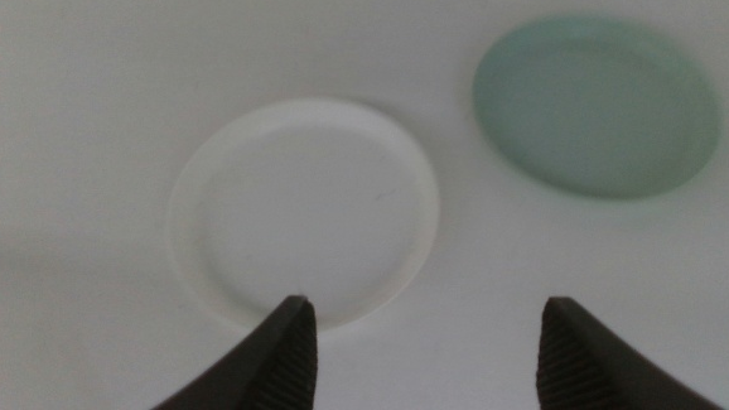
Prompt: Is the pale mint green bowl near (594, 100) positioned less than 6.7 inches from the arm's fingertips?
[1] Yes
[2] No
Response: [2] No

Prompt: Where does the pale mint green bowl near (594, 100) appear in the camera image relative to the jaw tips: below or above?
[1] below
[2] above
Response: [2] above

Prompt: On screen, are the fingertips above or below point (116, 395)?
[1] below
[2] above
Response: [2] above

